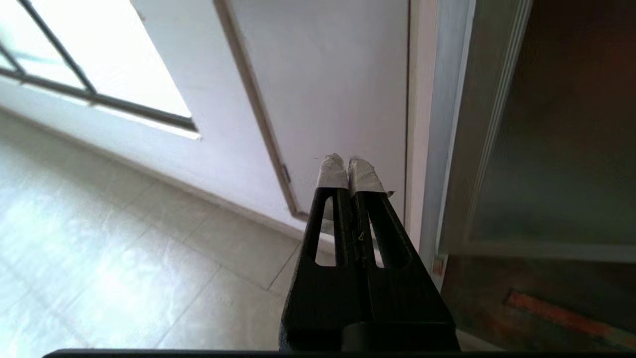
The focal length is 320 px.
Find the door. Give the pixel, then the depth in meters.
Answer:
(546, 149), 0.499 meters

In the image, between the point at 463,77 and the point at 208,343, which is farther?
the point at 208,343

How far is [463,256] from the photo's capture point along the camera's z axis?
772 mm

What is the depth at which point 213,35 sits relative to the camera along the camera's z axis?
95.7 centimetres

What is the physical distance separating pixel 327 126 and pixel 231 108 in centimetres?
38.5

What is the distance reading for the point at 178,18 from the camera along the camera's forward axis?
3.230ft

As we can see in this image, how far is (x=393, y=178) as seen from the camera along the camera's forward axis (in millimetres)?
1029

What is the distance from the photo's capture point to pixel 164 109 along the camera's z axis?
1.61 meters

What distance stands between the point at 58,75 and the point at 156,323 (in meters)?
1.75

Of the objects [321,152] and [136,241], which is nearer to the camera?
[321,152]

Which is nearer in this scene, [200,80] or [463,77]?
[463,77]

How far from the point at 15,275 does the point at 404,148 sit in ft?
7.57

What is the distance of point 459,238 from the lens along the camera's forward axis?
73.5 cm

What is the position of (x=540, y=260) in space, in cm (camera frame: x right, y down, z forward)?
(44.5, 15.8, 65.3)

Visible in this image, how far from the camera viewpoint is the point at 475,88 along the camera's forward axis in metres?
0.49

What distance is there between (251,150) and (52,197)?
75.31 inches

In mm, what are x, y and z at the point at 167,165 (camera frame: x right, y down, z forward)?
(-907, -98, 1934)

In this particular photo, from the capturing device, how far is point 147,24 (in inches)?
43.07
